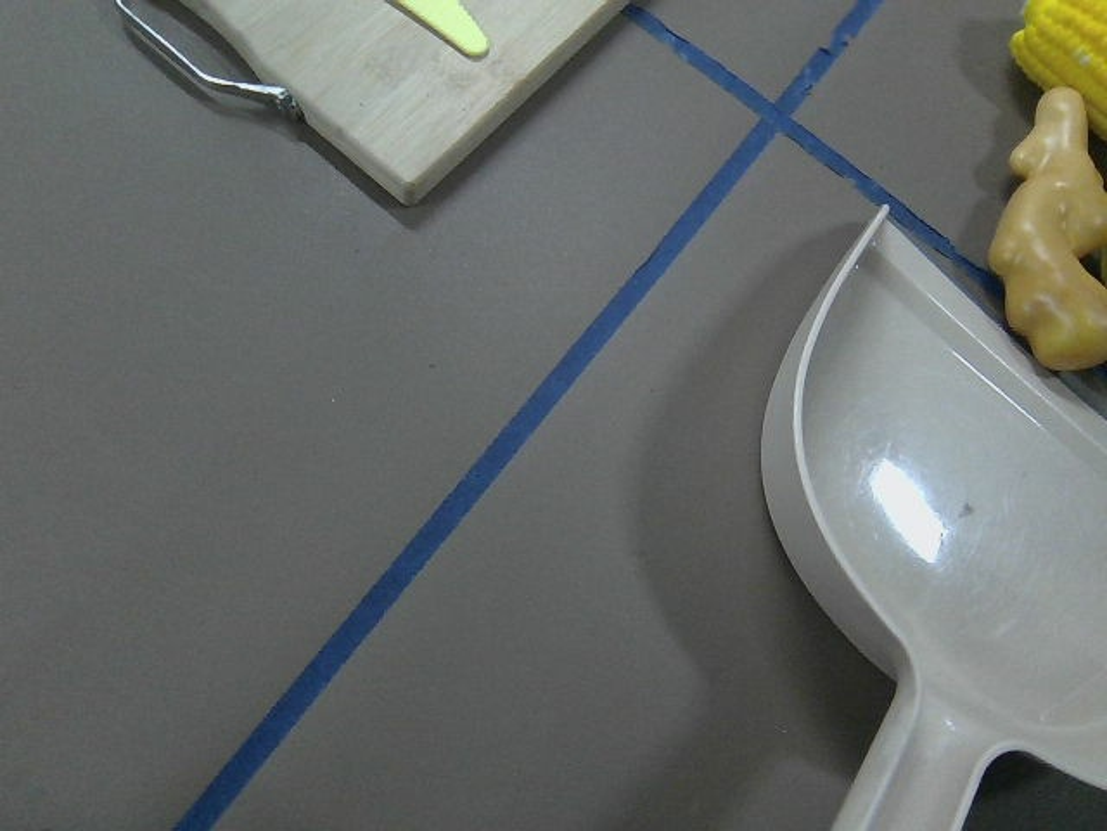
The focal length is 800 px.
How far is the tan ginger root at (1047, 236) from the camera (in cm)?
36.8
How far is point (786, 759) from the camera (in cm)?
29.5
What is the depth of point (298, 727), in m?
0.275
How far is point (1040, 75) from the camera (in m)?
0.370
